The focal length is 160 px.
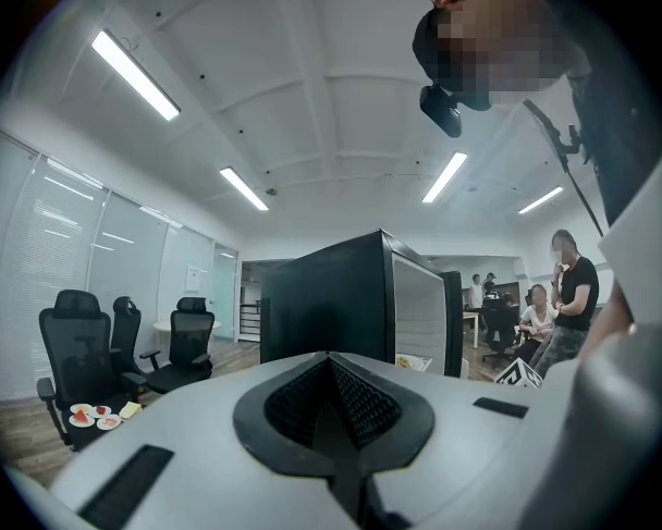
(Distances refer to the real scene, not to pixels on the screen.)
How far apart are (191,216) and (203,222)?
315 mm

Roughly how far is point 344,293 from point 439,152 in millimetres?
3667

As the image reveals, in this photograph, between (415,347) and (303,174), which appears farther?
(303,174)

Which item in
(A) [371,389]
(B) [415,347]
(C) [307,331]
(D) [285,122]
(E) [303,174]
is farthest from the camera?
(E) [303,174]

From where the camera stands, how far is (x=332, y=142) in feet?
8.20

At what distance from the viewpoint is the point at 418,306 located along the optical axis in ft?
1.55

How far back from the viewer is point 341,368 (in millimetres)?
88

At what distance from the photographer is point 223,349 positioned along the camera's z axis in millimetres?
2889

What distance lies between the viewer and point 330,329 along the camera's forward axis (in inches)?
8.07

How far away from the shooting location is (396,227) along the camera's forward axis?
368.7cm

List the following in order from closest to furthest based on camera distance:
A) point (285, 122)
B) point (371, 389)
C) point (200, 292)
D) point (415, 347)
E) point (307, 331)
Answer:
point (371, 389) < point (307, 331) < point (415, 347) < point (285, 122) < point (200, 292)

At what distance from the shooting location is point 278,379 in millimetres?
69

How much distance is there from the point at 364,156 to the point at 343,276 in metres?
3.39

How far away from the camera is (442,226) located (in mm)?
3565

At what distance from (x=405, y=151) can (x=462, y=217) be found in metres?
2.35

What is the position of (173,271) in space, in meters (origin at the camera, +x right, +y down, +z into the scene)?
(-2.684, 0.083, 2.144)

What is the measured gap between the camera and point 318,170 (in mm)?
3173

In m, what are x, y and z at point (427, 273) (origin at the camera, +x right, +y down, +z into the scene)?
(0.190, 0.016, 0.300)

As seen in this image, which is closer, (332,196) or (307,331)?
(307,331)

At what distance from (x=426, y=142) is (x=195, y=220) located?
4.54 m

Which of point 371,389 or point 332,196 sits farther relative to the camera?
point 332,196

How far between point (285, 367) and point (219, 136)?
325.1cm

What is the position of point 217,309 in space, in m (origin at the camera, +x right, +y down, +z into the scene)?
(-2.637, 1.022, 3.259)
